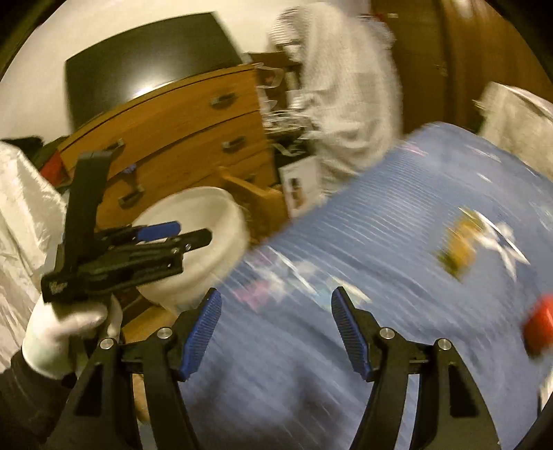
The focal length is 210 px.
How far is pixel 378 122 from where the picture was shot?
1.173m

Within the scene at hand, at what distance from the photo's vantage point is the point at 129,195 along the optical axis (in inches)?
23.57

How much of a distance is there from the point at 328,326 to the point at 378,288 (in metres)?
0.083

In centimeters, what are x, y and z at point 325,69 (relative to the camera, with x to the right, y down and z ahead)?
(28.3, -96.2, 91.3)

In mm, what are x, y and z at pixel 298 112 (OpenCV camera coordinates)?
(119, -680, 1017)

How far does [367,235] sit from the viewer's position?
0.296 meters

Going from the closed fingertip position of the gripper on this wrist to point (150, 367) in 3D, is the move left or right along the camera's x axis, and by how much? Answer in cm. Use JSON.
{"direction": "left", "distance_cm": 4.4}

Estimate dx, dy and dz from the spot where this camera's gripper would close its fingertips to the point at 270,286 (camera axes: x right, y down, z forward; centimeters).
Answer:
(-0.8, 2.2, 11.8)

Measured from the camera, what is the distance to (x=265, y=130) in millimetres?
832

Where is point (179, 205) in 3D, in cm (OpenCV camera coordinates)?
(-21.9, -7.3, 44.7)

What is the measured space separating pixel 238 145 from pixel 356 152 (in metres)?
0.706

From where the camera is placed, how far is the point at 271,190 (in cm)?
36.1

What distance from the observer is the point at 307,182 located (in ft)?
3.543

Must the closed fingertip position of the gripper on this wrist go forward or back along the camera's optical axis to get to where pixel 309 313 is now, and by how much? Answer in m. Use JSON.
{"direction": "forward", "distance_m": 0.084}

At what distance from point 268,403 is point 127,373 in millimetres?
145

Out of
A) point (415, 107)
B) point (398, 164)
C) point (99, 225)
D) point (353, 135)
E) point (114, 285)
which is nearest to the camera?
point (114, 285)

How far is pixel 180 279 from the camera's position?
27.0cm

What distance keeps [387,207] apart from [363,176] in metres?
0.120

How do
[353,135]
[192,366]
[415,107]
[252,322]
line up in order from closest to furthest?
[192,366] < [252,322] < [353,135] < [415,107]

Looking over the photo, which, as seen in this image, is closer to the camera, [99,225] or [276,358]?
[276,358]

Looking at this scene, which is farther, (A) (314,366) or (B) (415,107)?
(B) (415,107)

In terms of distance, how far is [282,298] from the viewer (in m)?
0.232

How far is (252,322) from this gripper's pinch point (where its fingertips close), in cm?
10.4

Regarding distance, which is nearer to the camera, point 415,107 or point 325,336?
point 325,336

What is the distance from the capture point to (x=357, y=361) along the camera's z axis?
0.069 metres

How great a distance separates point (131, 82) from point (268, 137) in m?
0.695

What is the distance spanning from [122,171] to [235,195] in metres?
0.432
